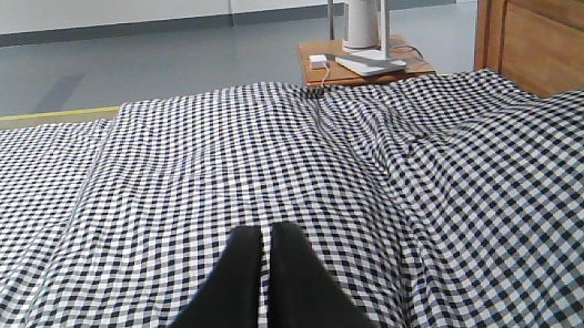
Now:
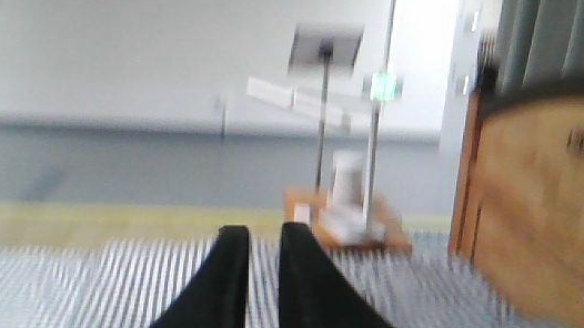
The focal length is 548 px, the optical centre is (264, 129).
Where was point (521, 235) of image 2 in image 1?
[552, 14]
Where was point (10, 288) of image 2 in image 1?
[33, 152]
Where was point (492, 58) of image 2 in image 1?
out of view
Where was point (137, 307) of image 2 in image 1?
[160, 142]
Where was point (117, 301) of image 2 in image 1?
[138, 142]
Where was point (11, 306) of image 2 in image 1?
[36, 165]
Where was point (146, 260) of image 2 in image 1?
[162, 108]
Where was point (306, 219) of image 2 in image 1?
[323, 61]
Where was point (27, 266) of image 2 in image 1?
[47, 133]
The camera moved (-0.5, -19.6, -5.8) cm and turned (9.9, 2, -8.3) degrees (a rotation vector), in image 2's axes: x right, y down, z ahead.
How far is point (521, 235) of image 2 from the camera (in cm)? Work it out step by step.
In image 1: (552, 14)
Lens distortion: small
Corrected for the turn = (552, 14) rotated by (-9.9, -2, 8.3) degrees = (530, 151)
Shift in y = 151 − 235 = -84 px
Pixels from centre = 151 − 129 = 22 px
Depth = (focal length × move down − pixels from centre × move ahead) / shift = (548 × (-19.6) − 22 × (-5.8)) / (-84) = (-10740.8 − (-127.6)) / (-84) = -10613.2 / (-84) = 126.3 cm
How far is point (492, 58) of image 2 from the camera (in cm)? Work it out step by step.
In image 1: out of view, so can't triangulate
Depth ≈ 145.4 cm
